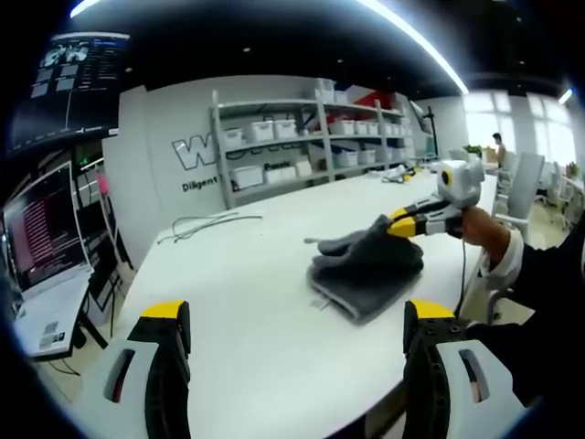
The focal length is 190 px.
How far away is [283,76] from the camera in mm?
3152

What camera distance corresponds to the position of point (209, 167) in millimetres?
2858

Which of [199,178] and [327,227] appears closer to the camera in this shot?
[327,227]

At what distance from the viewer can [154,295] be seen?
36.9 cm

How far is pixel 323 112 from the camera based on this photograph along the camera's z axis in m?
2.839

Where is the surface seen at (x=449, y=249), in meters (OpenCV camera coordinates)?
(0.371, 0.073, 0.356)

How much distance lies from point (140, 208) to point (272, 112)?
2.733 meters

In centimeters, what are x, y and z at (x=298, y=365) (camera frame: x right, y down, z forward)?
(0.4, 18.6, 19.6)

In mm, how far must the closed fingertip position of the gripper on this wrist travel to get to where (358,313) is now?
174

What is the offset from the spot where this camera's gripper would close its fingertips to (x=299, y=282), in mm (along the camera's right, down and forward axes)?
(10, 78, 257)

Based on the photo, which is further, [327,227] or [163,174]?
[163,174]

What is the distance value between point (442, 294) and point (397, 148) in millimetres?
5354

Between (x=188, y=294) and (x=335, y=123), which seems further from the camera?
(x=335, y=123)

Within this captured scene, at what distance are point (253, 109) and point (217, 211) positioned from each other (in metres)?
1.774

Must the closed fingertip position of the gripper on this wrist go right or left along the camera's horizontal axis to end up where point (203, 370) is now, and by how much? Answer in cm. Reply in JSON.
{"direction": "left", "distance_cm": 12.7}

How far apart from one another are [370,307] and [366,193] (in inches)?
34.35

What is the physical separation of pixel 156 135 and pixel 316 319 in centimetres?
330.1

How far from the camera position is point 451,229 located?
0.229 metres

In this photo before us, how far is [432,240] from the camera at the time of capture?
0.412 m

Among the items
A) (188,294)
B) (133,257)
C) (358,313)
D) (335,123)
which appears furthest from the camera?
(335,123)

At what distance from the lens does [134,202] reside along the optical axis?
2113mm

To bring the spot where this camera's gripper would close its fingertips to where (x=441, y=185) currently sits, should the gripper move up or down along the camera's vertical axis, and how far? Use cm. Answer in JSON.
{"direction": "up", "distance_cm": 10.8}

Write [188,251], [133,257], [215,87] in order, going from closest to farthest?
[188,251]
[133,257]
[215,87]

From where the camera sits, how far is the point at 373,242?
29.8 centimetres

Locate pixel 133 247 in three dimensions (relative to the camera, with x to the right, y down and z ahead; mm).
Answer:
(-2473, 432, 2179)

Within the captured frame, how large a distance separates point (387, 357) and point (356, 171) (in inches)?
178.22

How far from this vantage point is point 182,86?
7.394 ft
